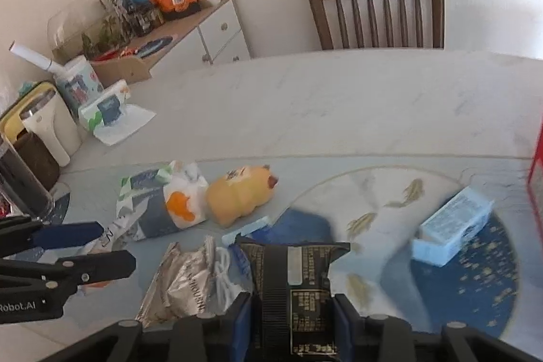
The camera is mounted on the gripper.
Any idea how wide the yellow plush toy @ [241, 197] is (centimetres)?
4.8
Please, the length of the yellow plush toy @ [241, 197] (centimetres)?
7.7
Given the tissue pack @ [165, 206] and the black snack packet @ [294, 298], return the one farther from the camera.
tissue pack
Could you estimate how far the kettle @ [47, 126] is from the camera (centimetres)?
52.2
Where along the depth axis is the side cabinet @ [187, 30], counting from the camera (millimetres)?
899
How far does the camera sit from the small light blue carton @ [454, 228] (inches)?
11.2
